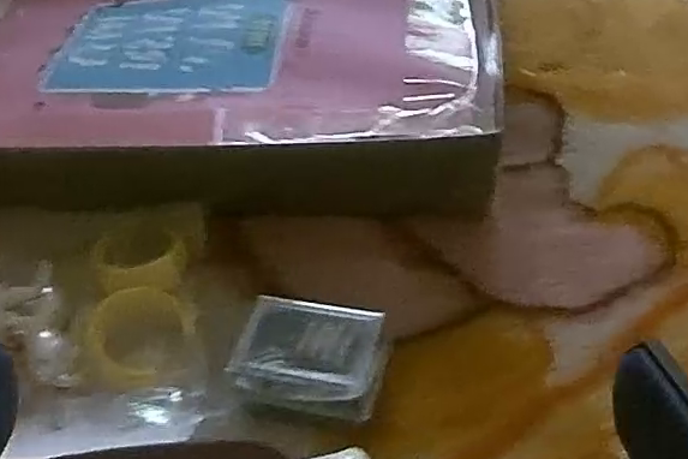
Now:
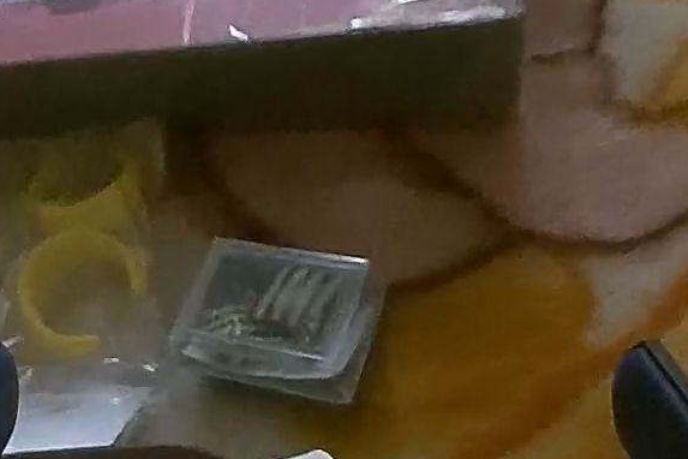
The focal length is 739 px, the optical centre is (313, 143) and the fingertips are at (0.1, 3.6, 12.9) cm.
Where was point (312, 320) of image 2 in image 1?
[339, 357]
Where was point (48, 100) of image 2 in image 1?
[98, 180]
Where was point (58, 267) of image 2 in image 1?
[122, 316]
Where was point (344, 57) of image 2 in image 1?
[351, 160]
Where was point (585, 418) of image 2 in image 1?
[551, 434]
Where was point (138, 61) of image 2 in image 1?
[177, 156]
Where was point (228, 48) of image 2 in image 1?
[254, 149]
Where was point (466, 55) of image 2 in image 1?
[450, 163]
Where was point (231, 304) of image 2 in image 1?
[274, 345]
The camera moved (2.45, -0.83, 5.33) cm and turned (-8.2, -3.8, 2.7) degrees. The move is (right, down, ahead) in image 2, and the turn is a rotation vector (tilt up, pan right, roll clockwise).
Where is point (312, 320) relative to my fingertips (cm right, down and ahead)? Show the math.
Same point in image 1: (339, 357)
Lens distortion: small
Corrected for the turn = (339, 357) rotated by (8.2, 3.8, -2.7) degrees = (394, 244)
Shift in x = 394 - 312 = 82 px
Pixels from centre = 394 - 313 = 81 px
Depth = (focal length * move right - pixels from centre * move ahead) / shift = (739 * 2.45 - 81 * 5.33) / 82 = (1810.55 - 431.73) / 82 = 1378.82 / 82 = 16.8 cm
Right of the camera = (x - centre x) * depth / focal length = (312 - 313) * 16.8 / 739 = 0.0 cm
Down from the camera = (y - centre y) * depth / focal length = (320 - 143) * 16.8 / 739 = 4.0 cm
Offset = (right, down, depth) - fingertips = (0.0, 4.0, 16.8) - (0.1, 3.6, 12.9) = (-0.1, 0.4, 3.9) cm
Between the fingers? no
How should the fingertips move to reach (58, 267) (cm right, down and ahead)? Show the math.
Same point in image 1: (122, 316)
Lens distortion: large, but it has little effect on this depth
Corrected for the turn = (122, 316) rotated by (8.2, 3.8, -2.7) degrees = (183, 213)
Shift in x = 183 - 58 = 125 px
Pixels from centre = 183 - 313 = -130 px
Depth = (focal length * move right - pixels from centre * move ahead) / shift = (739 * 2.45 - (-130) * 5.33) / 125 = (1810.55 - (-692.9)) / 125 = 2503.45 / 125 = 20.0 cm
Right of the camera: about -7.3 cm
Down from the camera: about 3.5 cm
Offset = (right, down, depth) - fingertips = (-7.3, 3.5, 20.0) - (0.1, 3.6, 12.9) = (-7.4, -0.1, 7.1) cm
Between the fingers? no
